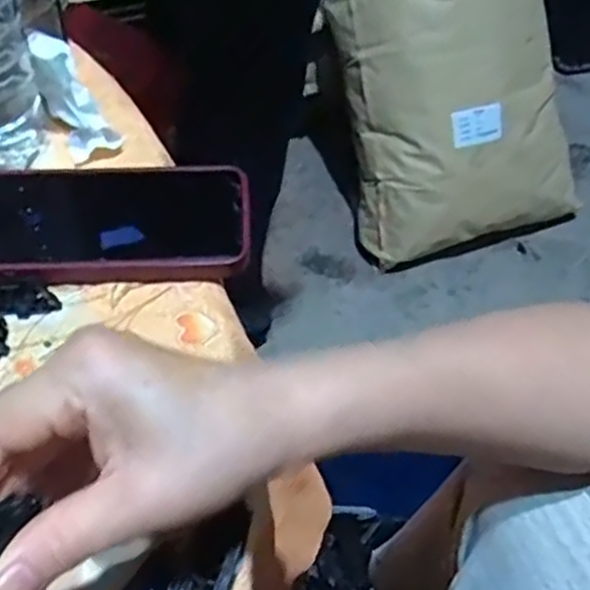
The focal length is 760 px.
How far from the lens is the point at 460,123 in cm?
138.5

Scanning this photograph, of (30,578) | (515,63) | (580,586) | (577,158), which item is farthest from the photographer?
(577,158)

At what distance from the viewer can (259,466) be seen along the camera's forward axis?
23.6 centimetres

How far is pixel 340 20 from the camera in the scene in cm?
140.7

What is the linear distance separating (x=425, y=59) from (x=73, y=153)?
1005mm

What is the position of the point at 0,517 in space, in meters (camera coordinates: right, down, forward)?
(-0.094, 0.071, 0.236)

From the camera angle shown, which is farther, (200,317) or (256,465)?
(200,317)

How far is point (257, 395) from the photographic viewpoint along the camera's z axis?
241mm

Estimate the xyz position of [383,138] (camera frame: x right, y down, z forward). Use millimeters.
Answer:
(160, -279, 1397)

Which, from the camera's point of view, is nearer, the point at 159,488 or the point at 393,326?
the point at 159,488

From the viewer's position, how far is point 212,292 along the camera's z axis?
1.286 ft

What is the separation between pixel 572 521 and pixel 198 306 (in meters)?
0.209

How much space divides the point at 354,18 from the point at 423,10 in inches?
5.18

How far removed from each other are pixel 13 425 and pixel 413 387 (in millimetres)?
142

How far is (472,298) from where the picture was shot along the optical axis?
58.70 inches

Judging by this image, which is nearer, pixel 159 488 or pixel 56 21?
pixel 159 488

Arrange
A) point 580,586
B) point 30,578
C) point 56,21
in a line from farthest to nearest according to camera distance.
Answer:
point 56,21 > point 580,586 > point 30,578

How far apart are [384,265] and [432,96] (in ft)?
1.046

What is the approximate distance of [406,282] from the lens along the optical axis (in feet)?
4.871

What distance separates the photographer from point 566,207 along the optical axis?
61.37 inches

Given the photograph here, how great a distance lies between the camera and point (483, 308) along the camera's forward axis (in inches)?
58.85

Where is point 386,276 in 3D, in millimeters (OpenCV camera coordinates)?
(178, -33, 1484)

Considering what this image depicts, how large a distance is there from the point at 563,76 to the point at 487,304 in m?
0.792
